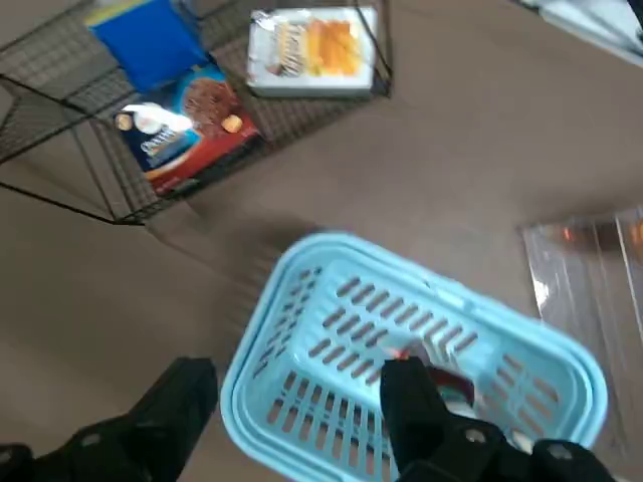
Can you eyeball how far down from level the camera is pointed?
83 deg.
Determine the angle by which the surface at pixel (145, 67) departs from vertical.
40 deg.
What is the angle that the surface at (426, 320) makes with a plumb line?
90 deg.
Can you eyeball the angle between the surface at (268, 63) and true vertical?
86 deg.
